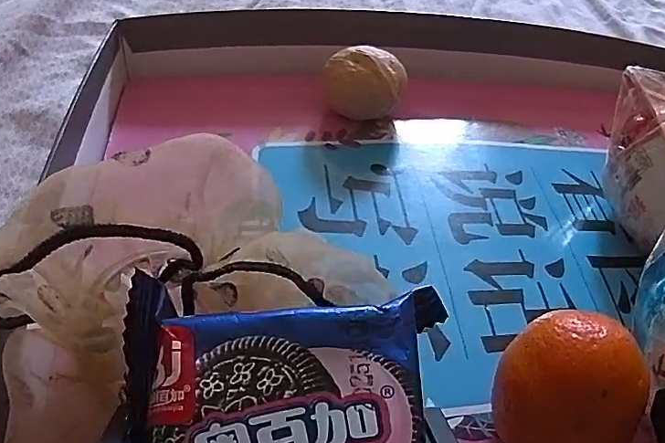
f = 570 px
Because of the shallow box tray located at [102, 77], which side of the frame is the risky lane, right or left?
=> left
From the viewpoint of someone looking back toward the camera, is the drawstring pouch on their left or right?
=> right
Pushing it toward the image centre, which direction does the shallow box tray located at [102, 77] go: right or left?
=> right
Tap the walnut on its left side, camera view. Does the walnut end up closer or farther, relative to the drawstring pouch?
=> farther
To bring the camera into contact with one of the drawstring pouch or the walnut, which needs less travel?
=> the drawstring pouch
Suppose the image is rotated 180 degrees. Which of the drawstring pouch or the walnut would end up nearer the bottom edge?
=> the walnut
